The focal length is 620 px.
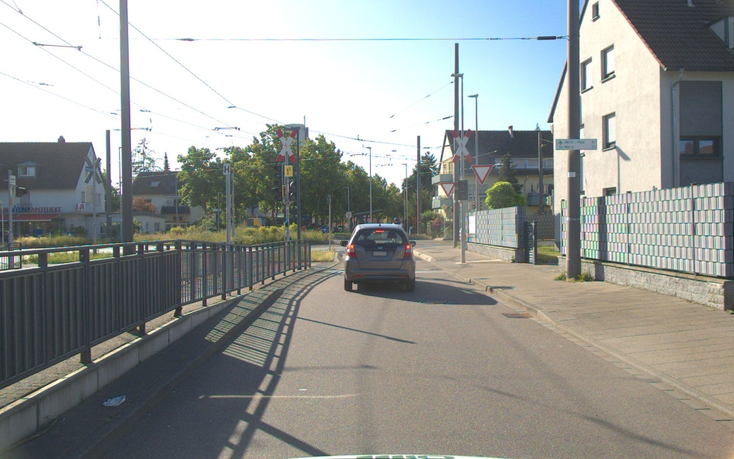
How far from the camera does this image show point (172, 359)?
6528 millimetres

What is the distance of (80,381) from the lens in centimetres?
486

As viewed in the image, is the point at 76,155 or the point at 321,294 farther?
the point at 76,155

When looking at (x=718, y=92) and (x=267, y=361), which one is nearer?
(x=267, y=361)

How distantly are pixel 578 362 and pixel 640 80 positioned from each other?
19.4 metres

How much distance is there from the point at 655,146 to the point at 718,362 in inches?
696

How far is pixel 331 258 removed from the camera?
25945 mm

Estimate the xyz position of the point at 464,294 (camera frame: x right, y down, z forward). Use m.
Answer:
(2.07, 1.47, 13.94)

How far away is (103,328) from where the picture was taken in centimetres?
564

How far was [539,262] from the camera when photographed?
21.4 meters

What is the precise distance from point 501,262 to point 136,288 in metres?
17.7

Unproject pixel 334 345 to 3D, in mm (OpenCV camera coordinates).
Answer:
(-495, 1469, 7910)

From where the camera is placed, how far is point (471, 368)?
6.72 meters

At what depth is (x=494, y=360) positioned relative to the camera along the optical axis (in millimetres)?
7195

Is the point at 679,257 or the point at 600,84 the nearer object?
the point at 679,257

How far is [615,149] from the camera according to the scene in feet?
83.6

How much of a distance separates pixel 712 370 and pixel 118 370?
591 cm

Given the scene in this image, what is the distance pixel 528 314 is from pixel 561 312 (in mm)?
737

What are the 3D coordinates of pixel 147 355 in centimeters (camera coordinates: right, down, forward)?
(-233, 128, 637)

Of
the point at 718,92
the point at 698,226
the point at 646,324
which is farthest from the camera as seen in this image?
the point at 718,92

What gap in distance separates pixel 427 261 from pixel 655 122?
10.1 metres

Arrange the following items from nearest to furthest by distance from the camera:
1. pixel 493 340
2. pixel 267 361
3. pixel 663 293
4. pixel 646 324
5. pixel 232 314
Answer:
pixel 267 361, pixel 493 340, pixel 646 324, pixel 232 314, pixel 663 293

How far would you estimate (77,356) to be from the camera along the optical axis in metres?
5.06
